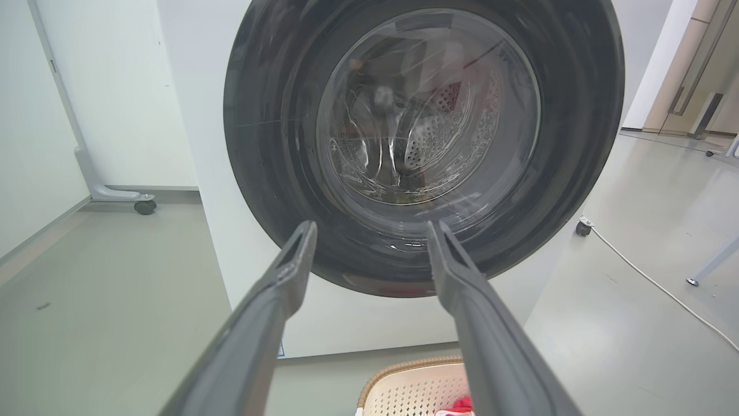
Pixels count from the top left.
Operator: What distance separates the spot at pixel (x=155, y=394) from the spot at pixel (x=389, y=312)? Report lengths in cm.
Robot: Approximately 47.1 cm
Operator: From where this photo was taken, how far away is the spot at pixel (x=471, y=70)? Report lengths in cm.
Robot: Approximately 34.7 cm
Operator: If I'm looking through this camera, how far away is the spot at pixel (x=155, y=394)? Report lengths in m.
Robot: Approximately 0.510 m
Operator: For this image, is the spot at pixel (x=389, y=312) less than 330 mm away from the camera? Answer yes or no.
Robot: No
